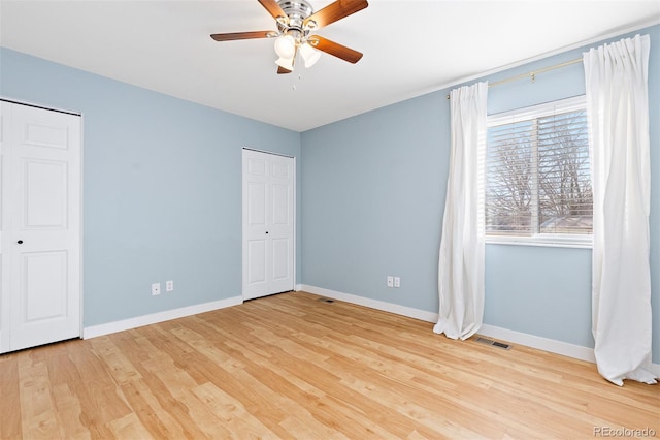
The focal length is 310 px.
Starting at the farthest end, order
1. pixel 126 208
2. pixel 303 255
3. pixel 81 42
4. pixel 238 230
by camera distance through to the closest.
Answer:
1. pixel 303 255
2. pixel 238 230
3. pixel 126 208
4. pixel 81 42

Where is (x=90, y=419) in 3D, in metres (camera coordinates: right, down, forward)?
(-1.40, 1.17, 1.83)

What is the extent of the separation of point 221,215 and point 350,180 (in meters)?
1.82

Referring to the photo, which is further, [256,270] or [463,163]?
[256,270]

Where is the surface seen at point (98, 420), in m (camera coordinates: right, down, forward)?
(-1.35, 1.17, 1.82)

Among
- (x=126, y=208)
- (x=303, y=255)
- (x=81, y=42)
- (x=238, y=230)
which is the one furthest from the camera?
(x=303, y=255)

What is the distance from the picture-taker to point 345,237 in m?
4.49

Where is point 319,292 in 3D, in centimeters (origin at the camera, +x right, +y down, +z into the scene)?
(-17, 113, 485)

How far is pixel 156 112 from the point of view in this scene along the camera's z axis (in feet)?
11.6

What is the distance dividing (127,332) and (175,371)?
1.22 metres

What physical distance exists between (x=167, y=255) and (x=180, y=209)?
566 mm

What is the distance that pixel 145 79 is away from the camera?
127 inches

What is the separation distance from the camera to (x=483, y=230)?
305 cm

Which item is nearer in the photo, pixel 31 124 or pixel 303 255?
pixel 31 124

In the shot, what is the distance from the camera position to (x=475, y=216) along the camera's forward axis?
306cm

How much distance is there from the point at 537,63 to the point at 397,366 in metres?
2.91

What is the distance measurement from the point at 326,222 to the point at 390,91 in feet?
6.79

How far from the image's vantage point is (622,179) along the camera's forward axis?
2320 millimetres

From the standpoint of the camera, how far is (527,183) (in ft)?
9.50

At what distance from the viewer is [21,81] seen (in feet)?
8.97

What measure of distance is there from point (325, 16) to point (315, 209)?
326cm

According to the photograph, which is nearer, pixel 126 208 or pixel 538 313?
pixel 538 313

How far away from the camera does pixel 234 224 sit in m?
4.27
